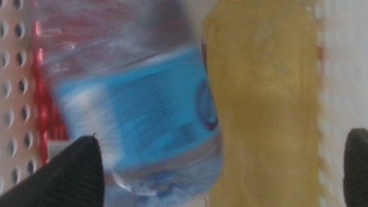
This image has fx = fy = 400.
- What's the straight-line gap from fingertip to the yellowish tea bottle at (262, 78)?
- 9.4 cm.
